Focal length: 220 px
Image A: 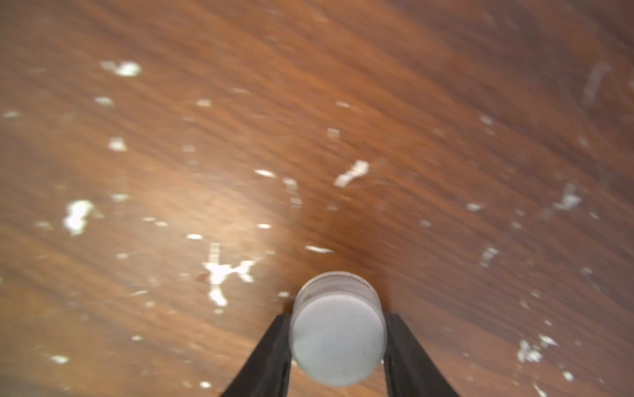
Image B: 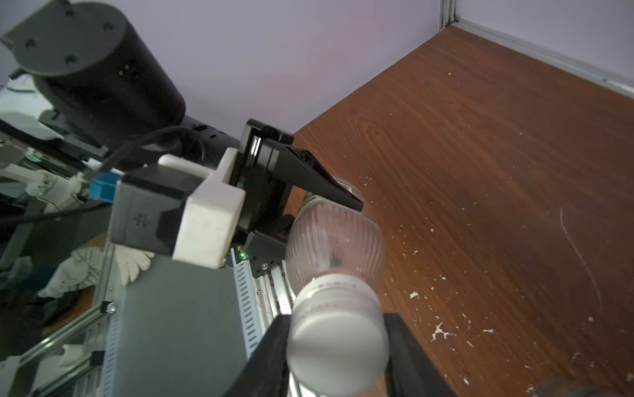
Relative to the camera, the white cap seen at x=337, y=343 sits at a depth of 80 mm.
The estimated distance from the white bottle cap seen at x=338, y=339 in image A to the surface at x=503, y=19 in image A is 124 mm.
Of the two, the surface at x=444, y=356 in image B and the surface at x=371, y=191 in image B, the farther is the surface at x=371, y=191 in image B.
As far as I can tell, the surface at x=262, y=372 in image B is 63 mm from the camera.
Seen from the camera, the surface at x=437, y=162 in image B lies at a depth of 476 mm.
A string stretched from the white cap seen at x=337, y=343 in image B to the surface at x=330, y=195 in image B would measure 93 mm.
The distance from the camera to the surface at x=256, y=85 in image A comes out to 80 mm.
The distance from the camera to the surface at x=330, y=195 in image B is 158 mm.
